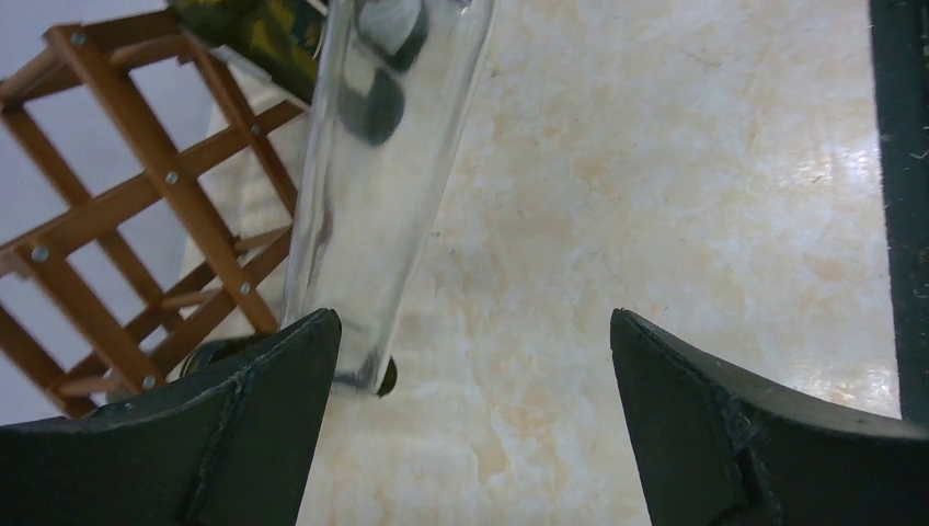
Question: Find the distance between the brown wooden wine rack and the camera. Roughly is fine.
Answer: approximately 32 cm

